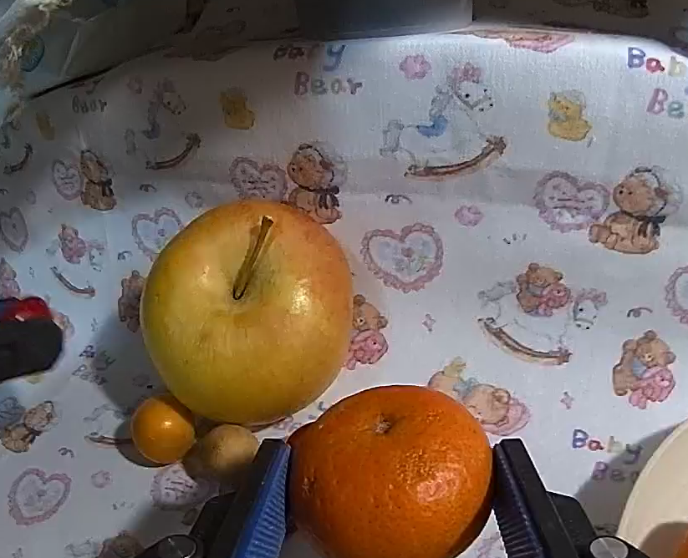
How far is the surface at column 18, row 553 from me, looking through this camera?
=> 15.8 centimeters.
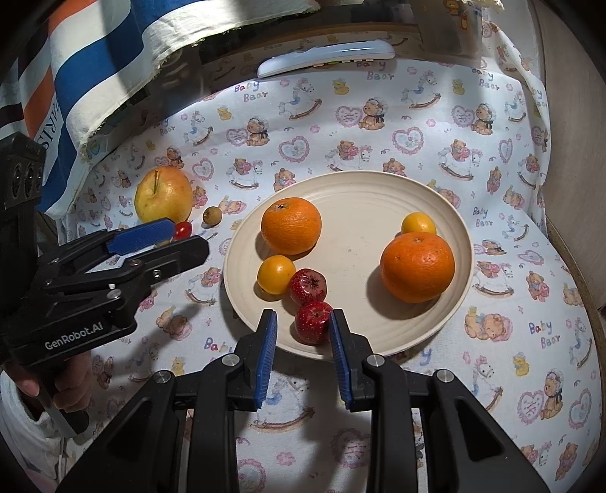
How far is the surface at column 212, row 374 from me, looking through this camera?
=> 6.8 centimeters.
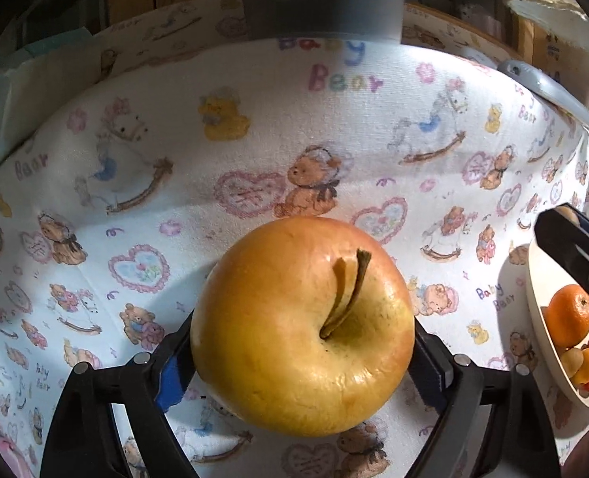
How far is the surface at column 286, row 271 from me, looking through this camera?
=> 6.8 centimeters.
